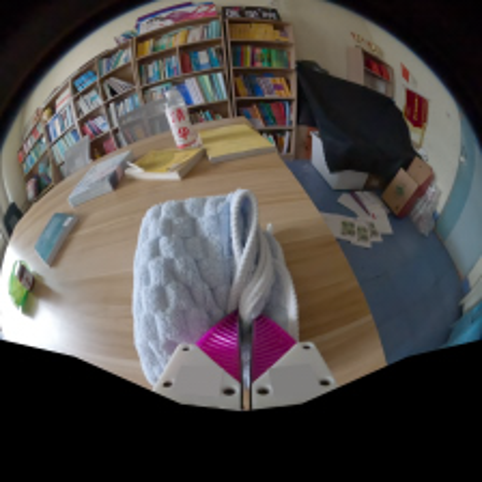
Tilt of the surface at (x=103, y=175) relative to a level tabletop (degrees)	2
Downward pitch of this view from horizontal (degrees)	50
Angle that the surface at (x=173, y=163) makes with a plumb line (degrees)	86
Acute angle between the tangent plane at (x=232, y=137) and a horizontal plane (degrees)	0
